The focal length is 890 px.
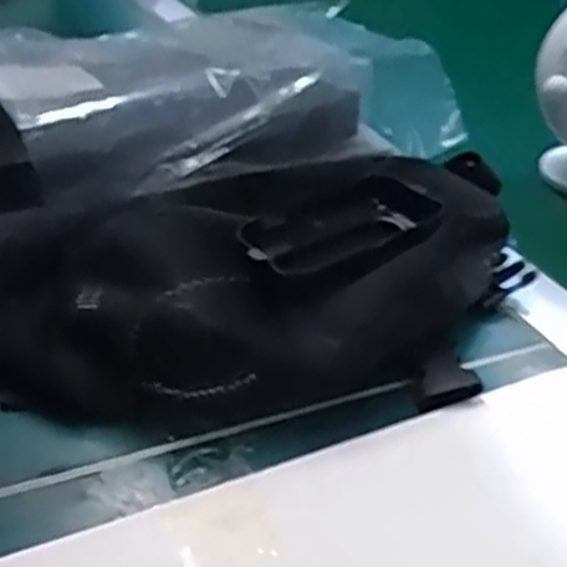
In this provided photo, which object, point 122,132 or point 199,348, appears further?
point 122,132

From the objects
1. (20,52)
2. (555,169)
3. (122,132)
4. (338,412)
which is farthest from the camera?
(555,169)

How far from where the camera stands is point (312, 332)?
1.390ft

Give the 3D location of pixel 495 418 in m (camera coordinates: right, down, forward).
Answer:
(0.098, 0.063, 0.415)

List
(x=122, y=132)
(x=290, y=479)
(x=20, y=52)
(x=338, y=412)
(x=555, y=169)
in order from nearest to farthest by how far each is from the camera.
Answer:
(x=290, y=479), (x=338, y=412), (x=122, y=132), (x=20, y=52), (x=555, y=169)

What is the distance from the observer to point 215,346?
406 mm

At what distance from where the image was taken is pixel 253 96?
48.8 cm

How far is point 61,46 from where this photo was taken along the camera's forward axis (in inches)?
22.98

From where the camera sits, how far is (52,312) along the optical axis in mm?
435

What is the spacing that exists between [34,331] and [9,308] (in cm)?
3.2

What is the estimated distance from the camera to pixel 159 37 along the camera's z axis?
57.6 centimetres

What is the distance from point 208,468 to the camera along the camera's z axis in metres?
0.38

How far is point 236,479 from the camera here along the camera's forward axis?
0.37 m

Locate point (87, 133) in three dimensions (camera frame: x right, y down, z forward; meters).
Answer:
(-0.100, -0.076, 0.458)

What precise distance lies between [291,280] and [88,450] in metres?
0.12

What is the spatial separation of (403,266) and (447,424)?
9.0 cm

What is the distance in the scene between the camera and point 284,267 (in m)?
0.43

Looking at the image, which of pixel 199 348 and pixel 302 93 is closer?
pixel 199 348

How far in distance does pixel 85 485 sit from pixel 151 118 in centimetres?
19.9

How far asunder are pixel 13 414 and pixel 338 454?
153 mm

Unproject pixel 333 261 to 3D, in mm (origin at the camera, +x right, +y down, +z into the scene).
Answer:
(25, -10, 443)

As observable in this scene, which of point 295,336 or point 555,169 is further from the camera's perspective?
point 555,169

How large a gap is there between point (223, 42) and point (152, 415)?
287 mm
